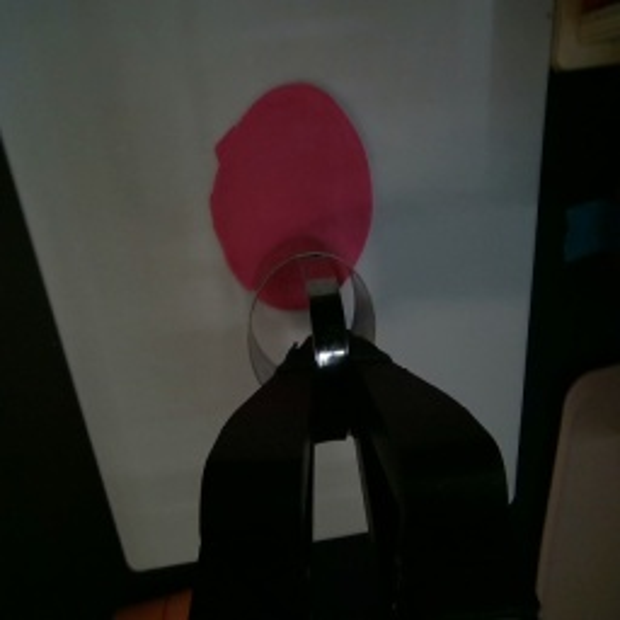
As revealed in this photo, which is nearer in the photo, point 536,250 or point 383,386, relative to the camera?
point 383,386

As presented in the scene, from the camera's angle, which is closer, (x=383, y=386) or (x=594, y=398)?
(x=383, y=386)

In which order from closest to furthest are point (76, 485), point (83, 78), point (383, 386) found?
point (383, 386), point (83, 78), point (76, 485)

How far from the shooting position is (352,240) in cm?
21.7

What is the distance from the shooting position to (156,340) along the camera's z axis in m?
0.227

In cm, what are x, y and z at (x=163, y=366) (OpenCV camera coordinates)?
(-8.9, 2.6, 23.2)

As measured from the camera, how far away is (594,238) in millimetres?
230

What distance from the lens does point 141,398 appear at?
23.6 cm

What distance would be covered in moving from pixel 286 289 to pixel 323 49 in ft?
0.319

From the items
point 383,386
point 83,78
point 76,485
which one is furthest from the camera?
point 76,485

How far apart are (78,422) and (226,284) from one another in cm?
11.8

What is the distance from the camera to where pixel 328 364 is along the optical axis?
112 mm

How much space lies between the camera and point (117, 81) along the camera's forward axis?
189mm

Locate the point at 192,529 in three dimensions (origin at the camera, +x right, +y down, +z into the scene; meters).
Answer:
(-0.081, 0.116, 0.266)

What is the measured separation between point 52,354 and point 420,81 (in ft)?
0.791

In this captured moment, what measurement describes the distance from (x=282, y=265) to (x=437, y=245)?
0.092 metres

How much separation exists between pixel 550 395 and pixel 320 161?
199mm

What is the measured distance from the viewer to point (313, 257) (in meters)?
0.216

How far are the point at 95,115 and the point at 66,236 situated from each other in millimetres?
53

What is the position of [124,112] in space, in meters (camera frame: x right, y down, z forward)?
(-0.094, -0.076, 0.193)

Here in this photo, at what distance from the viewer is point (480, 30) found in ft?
0.636

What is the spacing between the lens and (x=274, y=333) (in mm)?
232

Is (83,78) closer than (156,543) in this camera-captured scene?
Yes
